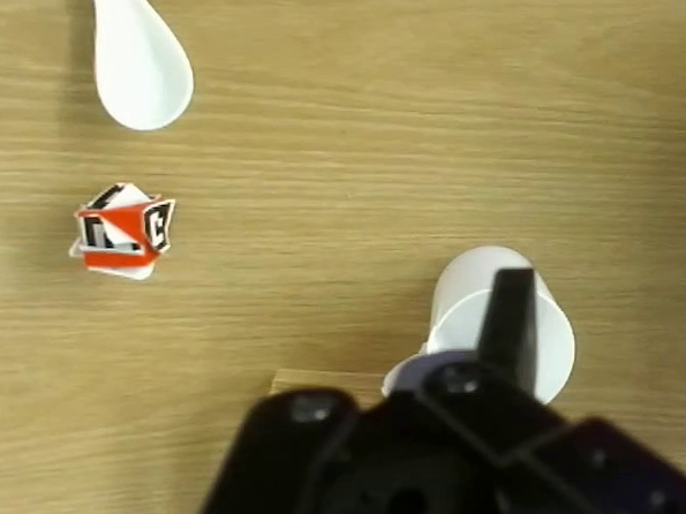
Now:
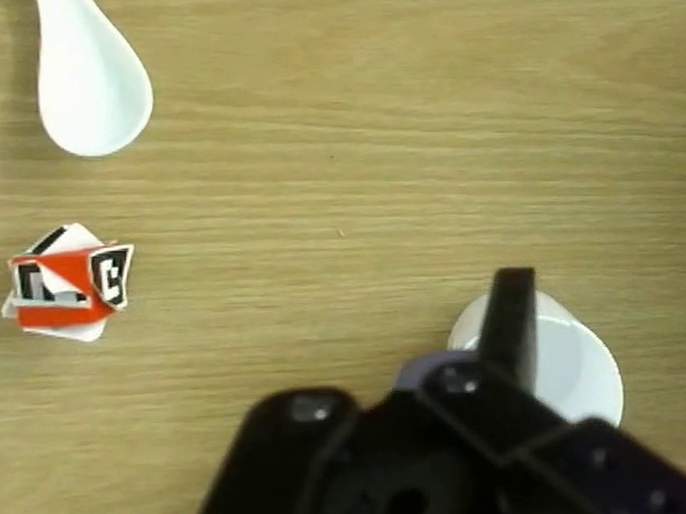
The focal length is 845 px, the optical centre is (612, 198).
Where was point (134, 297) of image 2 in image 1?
[174, 241]
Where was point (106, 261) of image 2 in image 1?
[154, 214]
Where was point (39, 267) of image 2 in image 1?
[101, 220]
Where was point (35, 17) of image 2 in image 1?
[90, 3]
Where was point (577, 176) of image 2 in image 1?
[550, 157]
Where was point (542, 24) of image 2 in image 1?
[528, 26]
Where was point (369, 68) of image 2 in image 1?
[377, 58]
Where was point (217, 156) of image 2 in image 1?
[245, 127]
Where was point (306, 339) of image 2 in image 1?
[317, 280]
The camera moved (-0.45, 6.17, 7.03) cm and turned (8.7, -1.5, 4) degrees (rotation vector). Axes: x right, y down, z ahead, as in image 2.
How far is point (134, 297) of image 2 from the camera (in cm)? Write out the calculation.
In image 1: (174, 241)
Lens distortion: small
Without the rotation = (174, 241) rotated by (-8.7, 1.5, -4) degrees = (201, 400)
Parallax in y = 400 - 297 = 103 px
Pixels from centre = 400 - 198 = 202 px
Depth = (focal length * move down - pixels from centre * move ahead) / parallax = (845 * 6.17 - 202 * 7.03) / 103 = (5213.65 - 1420.06) / 103 = 3793.59 / 103 = 36.8 cm
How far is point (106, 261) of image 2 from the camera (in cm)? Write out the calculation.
In image 1: (154, 214)
Lens distortion: small
Without the rotation = (154, 214) rotated by (-8.7, 1.5, -4) degrees = (181, 374)
Parallax in y = 374 - 261 = 113 px
Pixels from centre = 374 - 198 = 176 px
Depth = (focal length * move down - pixels from centre * move ahead) / parallax = (845 * 6.17 - 176 * 7.03) / 113 = (5213.65 - 1237.28) / 113 = 3976.37 / 113 = 35.2 cm
